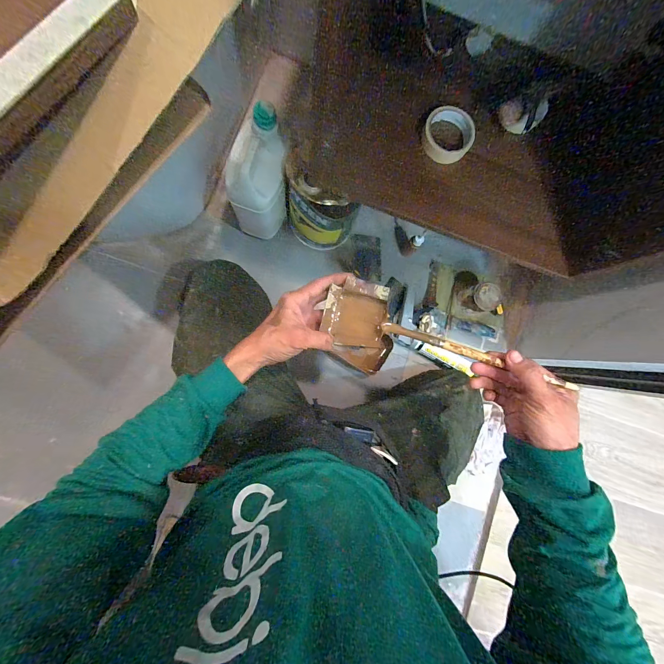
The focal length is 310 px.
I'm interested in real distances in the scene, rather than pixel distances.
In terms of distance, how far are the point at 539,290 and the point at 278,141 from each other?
0.698 metres

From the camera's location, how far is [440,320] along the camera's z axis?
814 millimetres

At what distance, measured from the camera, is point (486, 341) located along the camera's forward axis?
83.6 cm

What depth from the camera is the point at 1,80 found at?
0.213 m

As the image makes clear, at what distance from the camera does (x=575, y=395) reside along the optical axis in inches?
12.62

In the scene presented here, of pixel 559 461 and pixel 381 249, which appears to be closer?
pixel 559 461

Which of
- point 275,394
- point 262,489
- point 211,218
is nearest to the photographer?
point 262,489

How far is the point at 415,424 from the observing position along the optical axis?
0.569m

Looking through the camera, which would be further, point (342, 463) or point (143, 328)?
point (143, 328)

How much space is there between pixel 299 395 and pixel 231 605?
0.317 metres

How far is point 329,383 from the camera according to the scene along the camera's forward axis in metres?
0.823

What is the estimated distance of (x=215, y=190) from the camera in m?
0.760

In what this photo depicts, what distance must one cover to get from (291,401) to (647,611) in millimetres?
1260

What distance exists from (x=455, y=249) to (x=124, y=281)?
2.821ft

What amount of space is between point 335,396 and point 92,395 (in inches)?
24.89

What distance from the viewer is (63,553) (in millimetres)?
257

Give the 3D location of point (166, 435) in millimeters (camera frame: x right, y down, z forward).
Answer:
(-197, 123, 366)

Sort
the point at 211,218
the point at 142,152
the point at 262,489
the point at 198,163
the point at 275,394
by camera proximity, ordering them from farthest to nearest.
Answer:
the point at 211,218 > the point at 198,163 > the point at 275,394 > the point at 262,489 > the point at 142,152

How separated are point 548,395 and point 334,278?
0.270 meters

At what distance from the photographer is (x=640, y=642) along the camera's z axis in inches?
10.81

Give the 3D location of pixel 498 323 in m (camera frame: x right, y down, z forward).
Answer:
(0.451, -0.022, 0.833)

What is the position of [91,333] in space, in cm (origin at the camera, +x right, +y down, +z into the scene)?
(-59.9, 0.4, 76.3)

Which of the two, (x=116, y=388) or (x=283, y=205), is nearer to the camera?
(x=283, y=205)
